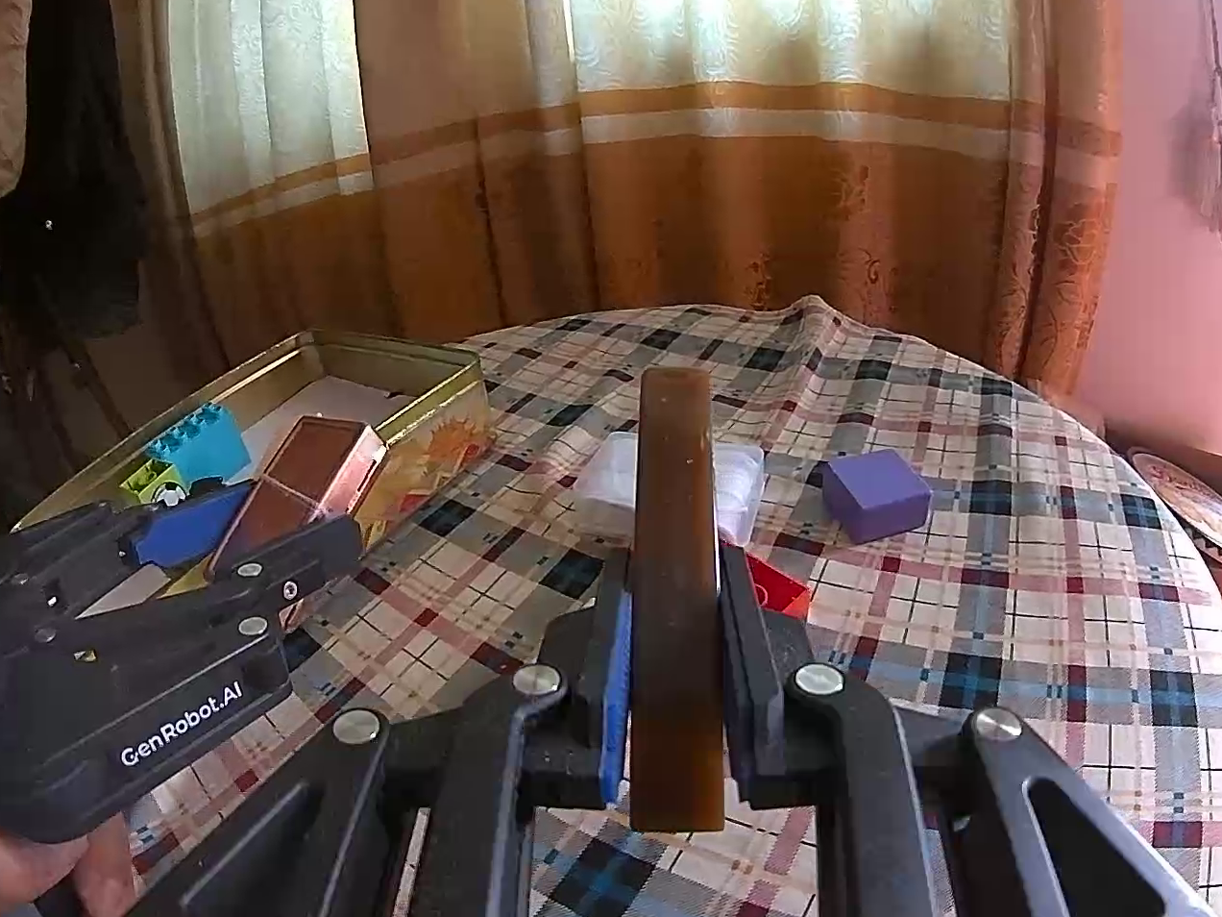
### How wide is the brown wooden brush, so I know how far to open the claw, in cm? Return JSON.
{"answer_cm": 1.5}

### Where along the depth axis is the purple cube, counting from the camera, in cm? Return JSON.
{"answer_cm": 24.1}

